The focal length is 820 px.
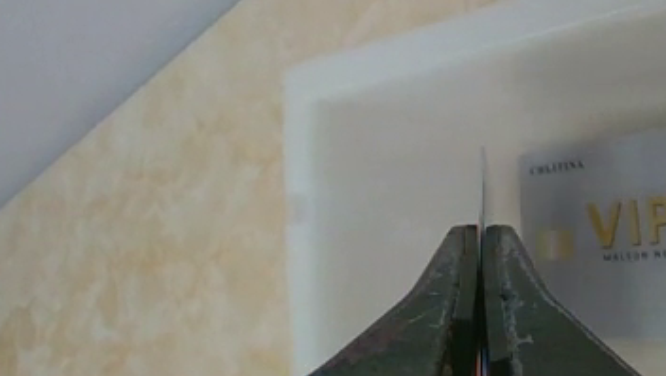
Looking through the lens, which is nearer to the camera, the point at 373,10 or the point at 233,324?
the point at 373,10

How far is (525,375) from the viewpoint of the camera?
81 millimetres

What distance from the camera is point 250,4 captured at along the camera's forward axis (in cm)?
36.0

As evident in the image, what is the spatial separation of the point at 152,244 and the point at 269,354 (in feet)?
0.337

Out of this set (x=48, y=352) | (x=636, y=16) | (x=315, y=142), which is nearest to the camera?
(x=636, y=16)

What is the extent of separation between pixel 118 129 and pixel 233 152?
0.344ft

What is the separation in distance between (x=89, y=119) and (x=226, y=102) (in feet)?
0.411

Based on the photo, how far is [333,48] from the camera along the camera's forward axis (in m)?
0.316

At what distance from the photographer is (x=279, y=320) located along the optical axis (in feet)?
1.100

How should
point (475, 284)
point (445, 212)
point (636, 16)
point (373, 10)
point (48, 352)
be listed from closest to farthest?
point (475, 284) → point (636, 16) → point (445, 212) → point (373, 10) → point (48, 352)

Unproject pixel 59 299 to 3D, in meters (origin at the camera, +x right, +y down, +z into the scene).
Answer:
(-0.144, 0.059, 0.487)

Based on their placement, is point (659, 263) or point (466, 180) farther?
point (466, 180)

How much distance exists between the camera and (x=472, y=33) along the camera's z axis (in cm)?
16.5

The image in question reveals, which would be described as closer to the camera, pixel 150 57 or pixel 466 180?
pixel 466 180

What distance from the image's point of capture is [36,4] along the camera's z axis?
36.2 centimetres

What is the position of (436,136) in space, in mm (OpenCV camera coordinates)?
(27, -13, 211)

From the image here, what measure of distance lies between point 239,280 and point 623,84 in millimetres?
212

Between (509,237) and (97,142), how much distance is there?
0.362 meters

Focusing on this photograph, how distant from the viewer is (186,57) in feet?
1.306

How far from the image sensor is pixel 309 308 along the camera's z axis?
0.641ft

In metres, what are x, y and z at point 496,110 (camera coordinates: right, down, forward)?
(0.042, -0.020, 0.208)

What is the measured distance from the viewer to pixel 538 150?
0.750 feet

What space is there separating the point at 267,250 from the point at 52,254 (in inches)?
7.81
